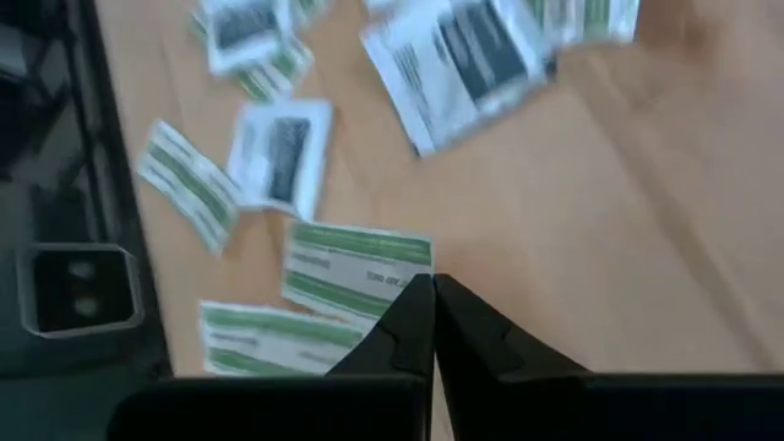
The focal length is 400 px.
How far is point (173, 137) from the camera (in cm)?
21.2
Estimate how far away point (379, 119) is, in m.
0.154
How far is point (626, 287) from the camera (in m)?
0.112
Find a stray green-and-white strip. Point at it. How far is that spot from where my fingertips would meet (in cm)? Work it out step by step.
Where the fingertips would meet: pixel (436, 286), depth ≈ 10.9 cm
Stray green-and-white strip: pixel (352, 267), depth ≈ 15.3 cm
Ahead = object depth − fingertip depth = 15.3 − 10.9 = 4.4 cm
Right of the fingertips ≈ -2.8 cm
Down from the fingertips ≈ 0.0 cm
Total distance = √(ahead² + right² + down²) = √(4.4² + (-2.8)² + 0.0²) = 5.2 cm
